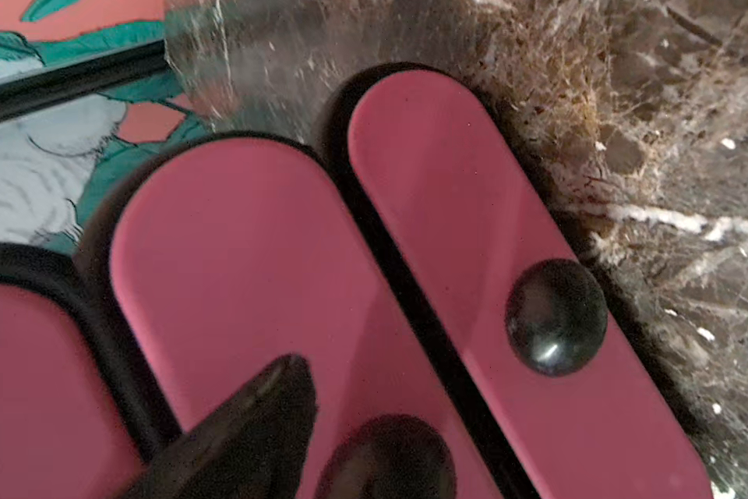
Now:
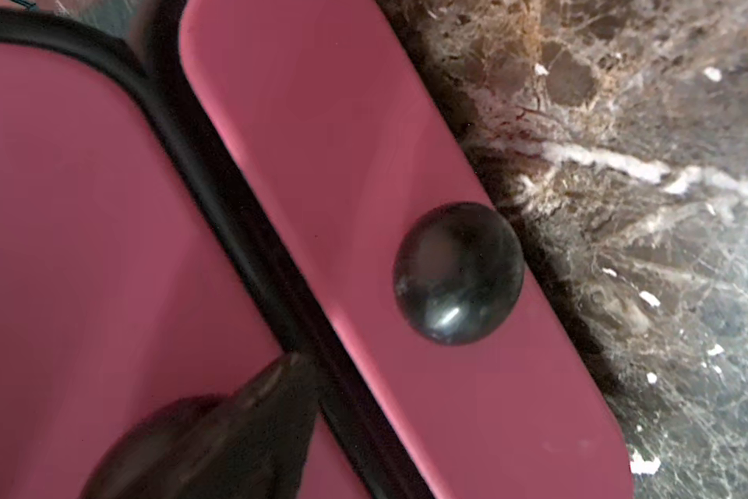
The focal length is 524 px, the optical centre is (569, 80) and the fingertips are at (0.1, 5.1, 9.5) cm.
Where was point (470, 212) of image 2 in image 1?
[561, 266]
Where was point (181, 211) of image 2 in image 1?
[368, 268]
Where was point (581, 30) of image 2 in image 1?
[627, 114]
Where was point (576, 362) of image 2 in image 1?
[656, 397]
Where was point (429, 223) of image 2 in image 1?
[531, 275]
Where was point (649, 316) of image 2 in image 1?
[707, 349]
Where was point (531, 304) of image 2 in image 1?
[616, 344]
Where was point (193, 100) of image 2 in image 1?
[357, 186]
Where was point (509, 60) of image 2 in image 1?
[575, 140]
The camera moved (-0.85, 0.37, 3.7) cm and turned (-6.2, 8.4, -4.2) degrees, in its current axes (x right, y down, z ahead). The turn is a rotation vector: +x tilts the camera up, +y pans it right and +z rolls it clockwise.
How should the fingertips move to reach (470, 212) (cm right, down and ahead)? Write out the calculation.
Match in image 1: (561, 266)
Lens distortion: small, but non-square pixels can throw off triangulation
Estimated depth ≈ 12.5 cm
Right of the camera ≈ -2.3 cm
Down from the camera ≈ 2.9 cm
Offset = (right, down, depth) - fingertips = (-2.3, 2.9, 12.5) - (0.1, 5.1, 9.5) = (-2.4, -2.2, 3.0) cm
Is that point where the fingertips would close? no
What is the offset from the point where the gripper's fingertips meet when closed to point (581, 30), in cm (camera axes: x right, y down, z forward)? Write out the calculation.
Match in image 1: (627, 114)
Lens distortion: small
With the camera's turn undone = (627, 114) rotated by (6.2, -8.4, 4.2) degrees = (549, 58)
Parallax in x = 549 - 581 = -32 px
Pixels from centre = 549 - 569 = -20 px
Depth = (focal length · move right - pixels from centre · move ahead) / parallax = (524 · (-0.85) - (-20) · 3.7) / (-32) = (-445.4 - (-74)) / (-32) = -371.4 / (-32) = 11.6 cm
Right of the camera = (x - centre x) · depth / focal length = (581 - 569) · 11.6 / 524 = 0.3 cm
Down from the camera = (y - centre y) · depth / focal length = (30 - 80) · 11.6 / 524 = -1.1 cm
Offset = (right, down, depth) - fingertips = (0.3, -1.1, 11.6) - (0.1, 5.1, 9.5) = (0.2, -6.2, 2.1) cm
Is that point where the fingertips would close? no
